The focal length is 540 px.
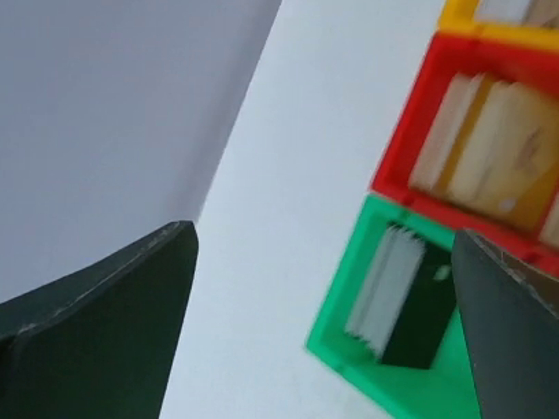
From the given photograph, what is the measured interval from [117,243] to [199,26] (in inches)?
9.65

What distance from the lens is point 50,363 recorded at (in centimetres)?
8.4

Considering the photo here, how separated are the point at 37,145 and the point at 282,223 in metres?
0.23

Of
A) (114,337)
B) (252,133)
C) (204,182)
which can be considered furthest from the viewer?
(204,182)

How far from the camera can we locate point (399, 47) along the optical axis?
18.31 inches

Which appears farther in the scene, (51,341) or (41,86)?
(41,86)

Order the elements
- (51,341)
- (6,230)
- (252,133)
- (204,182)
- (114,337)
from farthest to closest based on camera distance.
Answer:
(204,182), (252,133), (6,230), (114,337), (51,341)

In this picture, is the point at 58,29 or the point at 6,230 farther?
the point at 6,230

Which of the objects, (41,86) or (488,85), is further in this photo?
(41,86)

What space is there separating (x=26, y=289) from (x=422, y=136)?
413mm

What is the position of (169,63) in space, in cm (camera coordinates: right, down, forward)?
(-11.1, -14.9, 55.6)

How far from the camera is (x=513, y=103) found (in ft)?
1.12

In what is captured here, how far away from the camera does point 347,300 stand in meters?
0.38

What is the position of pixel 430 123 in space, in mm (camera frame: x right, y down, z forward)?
(106, -60, 367)

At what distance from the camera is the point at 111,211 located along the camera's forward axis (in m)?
0.58

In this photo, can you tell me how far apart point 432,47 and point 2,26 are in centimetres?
34.5

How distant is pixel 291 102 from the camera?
1.804ft

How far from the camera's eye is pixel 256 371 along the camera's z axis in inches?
20.56

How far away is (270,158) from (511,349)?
472 mm

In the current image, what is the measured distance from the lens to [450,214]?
1.058 feet

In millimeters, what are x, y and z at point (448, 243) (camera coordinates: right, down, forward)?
(103, 20, 321)

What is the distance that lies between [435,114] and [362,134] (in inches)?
4.64

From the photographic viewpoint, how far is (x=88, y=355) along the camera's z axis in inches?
3.75
